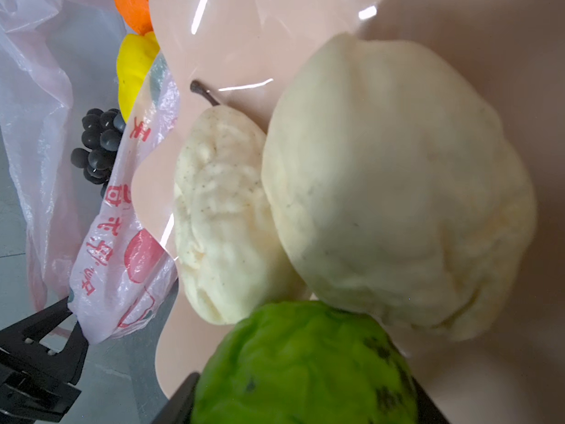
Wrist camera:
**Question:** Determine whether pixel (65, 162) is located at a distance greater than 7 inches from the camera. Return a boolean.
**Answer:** True

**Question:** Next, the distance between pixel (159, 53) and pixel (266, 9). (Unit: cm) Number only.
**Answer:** 7.4

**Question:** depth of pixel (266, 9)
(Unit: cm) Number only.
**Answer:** 10.8

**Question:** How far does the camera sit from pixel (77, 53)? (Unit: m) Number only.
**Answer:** 0.312

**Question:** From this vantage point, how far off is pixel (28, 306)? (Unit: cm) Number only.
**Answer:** 60.2

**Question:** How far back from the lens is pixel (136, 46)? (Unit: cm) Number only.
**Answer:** 18.7

